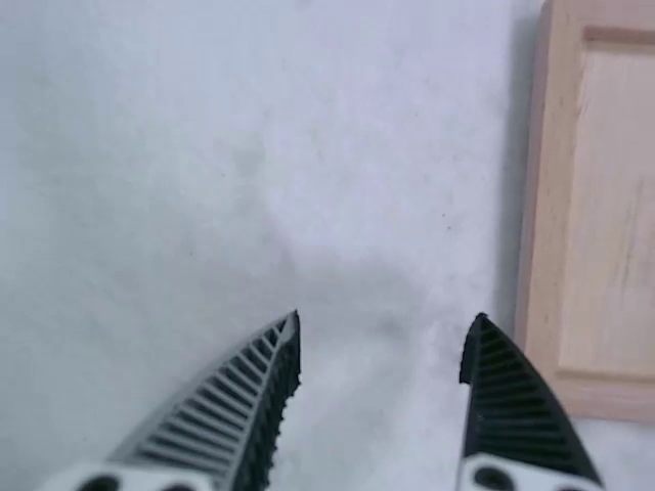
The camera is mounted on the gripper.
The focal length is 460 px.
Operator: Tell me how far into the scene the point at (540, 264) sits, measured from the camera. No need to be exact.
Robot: 6in
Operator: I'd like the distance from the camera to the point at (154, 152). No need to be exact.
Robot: 6in
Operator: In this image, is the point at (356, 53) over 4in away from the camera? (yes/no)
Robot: yes
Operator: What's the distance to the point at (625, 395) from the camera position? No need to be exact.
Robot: 6in
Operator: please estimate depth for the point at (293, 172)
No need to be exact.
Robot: 6in
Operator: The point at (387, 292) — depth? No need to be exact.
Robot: 6in
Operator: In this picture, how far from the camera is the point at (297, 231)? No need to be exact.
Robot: 6in
